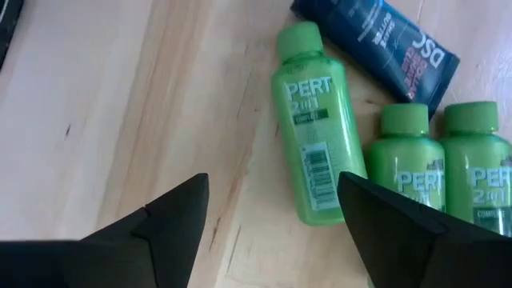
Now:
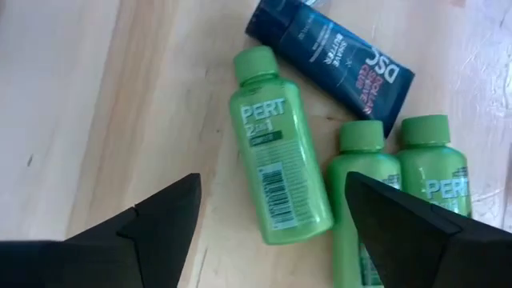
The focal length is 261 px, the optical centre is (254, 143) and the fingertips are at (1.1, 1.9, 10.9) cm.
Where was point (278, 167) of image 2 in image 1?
[322, 147]
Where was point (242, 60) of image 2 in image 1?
[287, 36]
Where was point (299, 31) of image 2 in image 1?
[350, 7]
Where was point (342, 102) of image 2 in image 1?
[385, 85]
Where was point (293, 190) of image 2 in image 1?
[336, 170]
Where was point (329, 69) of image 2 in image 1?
[376, 49]
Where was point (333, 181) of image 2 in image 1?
[373, 164]
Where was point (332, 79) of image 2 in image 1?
[378, 60]
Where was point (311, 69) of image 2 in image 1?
[358, 48]
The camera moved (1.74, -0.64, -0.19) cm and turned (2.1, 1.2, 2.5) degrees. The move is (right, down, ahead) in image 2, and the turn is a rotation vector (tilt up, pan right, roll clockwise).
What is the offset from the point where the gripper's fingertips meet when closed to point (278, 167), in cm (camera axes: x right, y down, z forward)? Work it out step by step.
In image 1: (322, 147)
Lens distortion: small
With the camera's turn undone = (322, 147) rotated by (-2.1, -1.2, -2.5) degrees = (317, 154)
Parallax in x = 317 - 278 = 39 px
Pixels from centre = 317 - 254 = 63 px
Depth = (focal length · move right - pixels from centre · move ahead) / parallax = (261 · 1.74 - 63 · (-0.19)) / 39 = (454.14 - (-11.97)) / 39 = 466.11 / 39 = 12.0 cm
Right of the camera = (x - centre x) · depth / focal length = (278 - 254) · 12.0 / 261 = 1.1 cm
Down from the camera = (y - centre y) · depth / focal length = (167 - 143) · 12.0 / 261 = 1.1 cm
Offset = (right, down, depth) - fingertips = (1.1, 1.1, 12.0) - (1.1, 1.9, 10.9) = (0.0, -0.8, 1.1) cm
Would the fingertips close on that exact spot? maybe
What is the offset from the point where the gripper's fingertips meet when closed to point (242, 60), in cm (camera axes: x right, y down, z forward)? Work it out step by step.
In image 1: (287, 36)
Lens distortion: small
With the camera's turn undone = (287, 36) rotated by (-2.1, -1.2, -2.5) degrees = (277, 46)
Parallax in x = 277 - 242 = 35 px
Pixels from centre = 277 - 254 = 23 px
Depth = (focal length · move right - pixels from centre · move ahead) / parallax = (261 · 1.74 - 23 · (-0.19)) / 35 = (454.14 - (-4.37)) / 35 = 458.51 / 35 = 13.1 cm
Right of the camera = (x - centre x) · depth / focal length = (242 - 254) · 13.1 / 261 = -0.6 cm
Down from the camera = (y - centre y) · depth / focal length = (60 - 143) · 13.1 / 261 = -4.2 cm
Offset = (right, down, depth) - fingertips = (-0.6, -4.2, 13.1) - (1.1, 1.9, 10.9) = (-1.7, -6.1, 2.2) cm
Would the fingertips close on that exact spot? no
